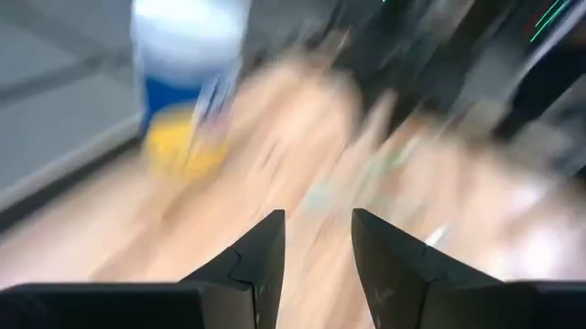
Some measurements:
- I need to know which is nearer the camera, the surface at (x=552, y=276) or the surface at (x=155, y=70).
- The surface at (x=155, y=70).
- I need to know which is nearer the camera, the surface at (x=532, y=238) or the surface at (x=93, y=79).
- The surface at (x=532, y=238).
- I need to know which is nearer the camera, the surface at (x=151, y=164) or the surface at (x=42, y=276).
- The surface at (x=42, y=276).
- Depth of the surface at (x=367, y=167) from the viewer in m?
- About 0.525 m.
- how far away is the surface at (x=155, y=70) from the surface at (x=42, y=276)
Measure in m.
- About 0.223 m.
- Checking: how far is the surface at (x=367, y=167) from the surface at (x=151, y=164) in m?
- About 0.345 m.
